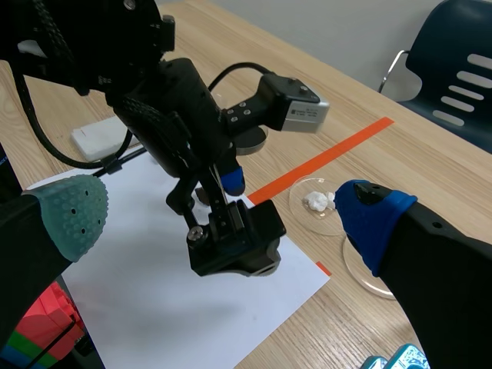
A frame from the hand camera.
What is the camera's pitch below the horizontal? 48°
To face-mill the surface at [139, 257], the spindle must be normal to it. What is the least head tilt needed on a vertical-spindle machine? 0°
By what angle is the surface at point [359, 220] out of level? 88°
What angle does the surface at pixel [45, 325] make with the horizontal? 71°
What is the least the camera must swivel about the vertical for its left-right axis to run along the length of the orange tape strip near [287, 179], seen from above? 39°
